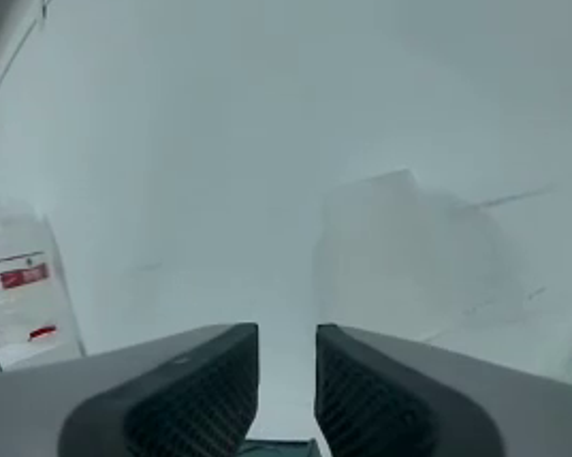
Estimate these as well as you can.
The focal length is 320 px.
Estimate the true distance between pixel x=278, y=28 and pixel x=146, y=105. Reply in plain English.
About 378 mm.
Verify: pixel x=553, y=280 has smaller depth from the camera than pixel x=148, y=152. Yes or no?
Yes
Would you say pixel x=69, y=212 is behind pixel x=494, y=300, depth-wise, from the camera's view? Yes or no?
Yes
